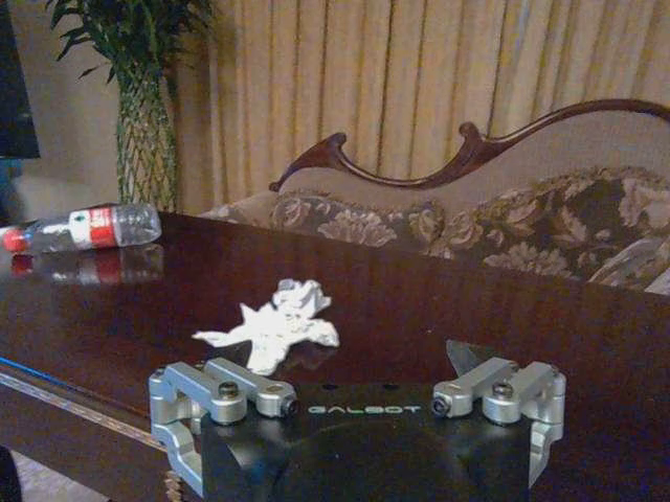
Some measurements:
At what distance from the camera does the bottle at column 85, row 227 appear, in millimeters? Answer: Roughly 594 mm from the viewpoint.
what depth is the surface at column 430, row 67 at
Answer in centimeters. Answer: Its depth is about 209.8 cm.
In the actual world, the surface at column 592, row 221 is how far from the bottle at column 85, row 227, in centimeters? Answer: It's about 141.2 cm.
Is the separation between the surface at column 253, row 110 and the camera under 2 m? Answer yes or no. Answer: no
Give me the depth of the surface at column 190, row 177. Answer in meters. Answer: About 2.860 m.
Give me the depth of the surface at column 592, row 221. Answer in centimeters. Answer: 132.1 cm from the camera.
